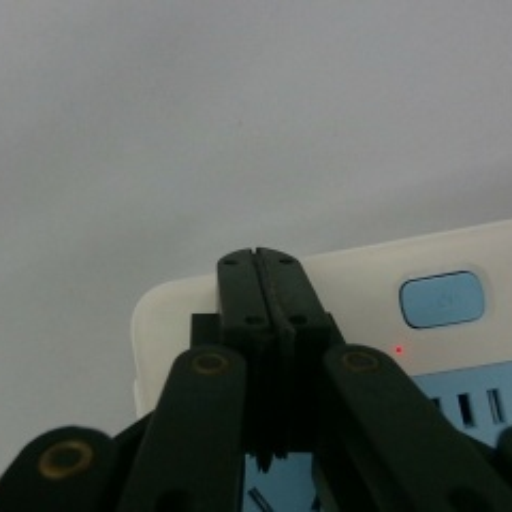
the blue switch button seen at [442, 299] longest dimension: 2 centimeters
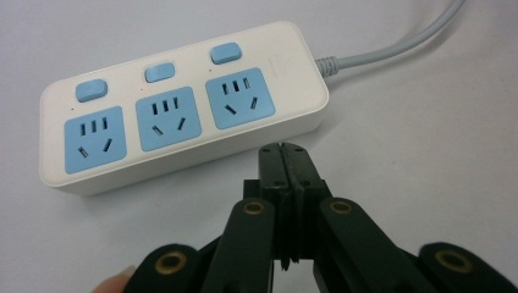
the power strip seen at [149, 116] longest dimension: 17 centimeters
